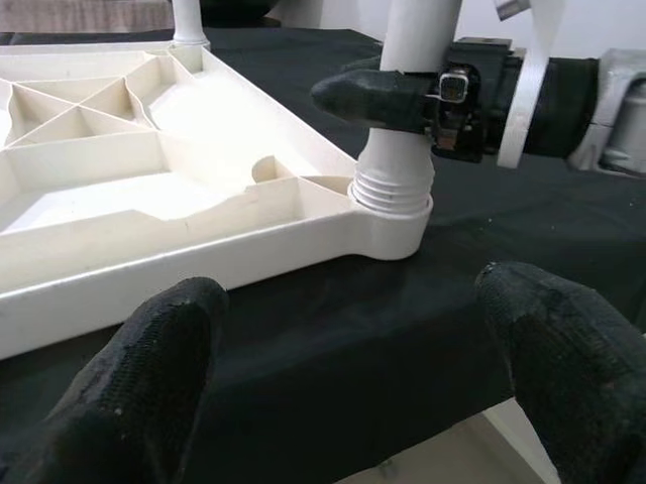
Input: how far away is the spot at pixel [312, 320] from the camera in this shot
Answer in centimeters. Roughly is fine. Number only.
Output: 23
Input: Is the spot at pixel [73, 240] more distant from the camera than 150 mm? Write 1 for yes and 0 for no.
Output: 1
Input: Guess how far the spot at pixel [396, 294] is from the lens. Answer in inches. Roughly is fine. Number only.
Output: 10
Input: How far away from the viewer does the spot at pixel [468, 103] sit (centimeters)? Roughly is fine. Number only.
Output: 20
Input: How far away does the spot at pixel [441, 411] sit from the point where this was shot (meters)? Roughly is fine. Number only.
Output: 0.26
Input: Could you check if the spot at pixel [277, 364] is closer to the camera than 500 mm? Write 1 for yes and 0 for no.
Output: 1
